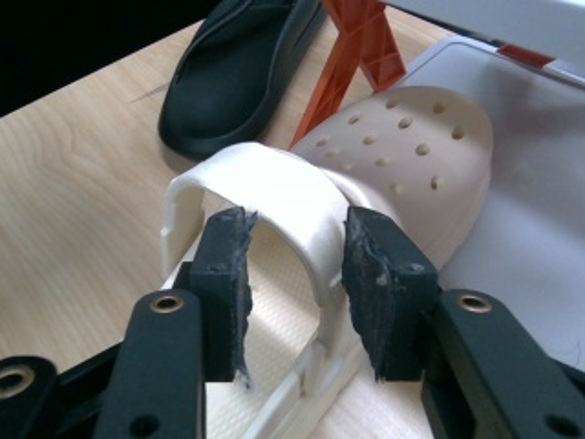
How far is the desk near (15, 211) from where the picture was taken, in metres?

around 0.280 metres

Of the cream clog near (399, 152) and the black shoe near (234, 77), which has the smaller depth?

the cream clog

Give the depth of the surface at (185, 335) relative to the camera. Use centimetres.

around 6.1 centimetres

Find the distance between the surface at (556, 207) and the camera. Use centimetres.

around 26.3 centimetres

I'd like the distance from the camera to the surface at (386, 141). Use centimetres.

around 20.3 centimetres

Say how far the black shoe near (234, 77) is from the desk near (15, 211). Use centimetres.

around 19.7 centimetres

